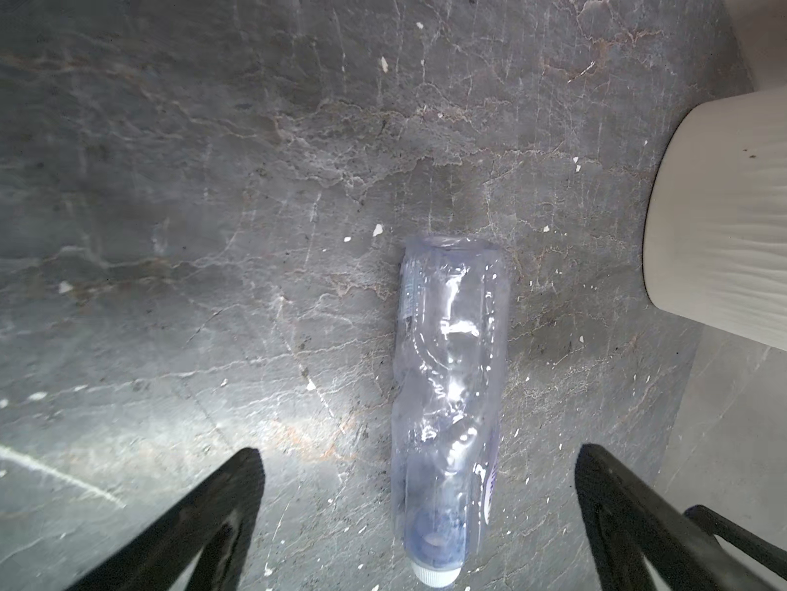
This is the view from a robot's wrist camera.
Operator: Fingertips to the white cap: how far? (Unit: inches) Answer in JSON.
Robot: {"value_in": 4.9}
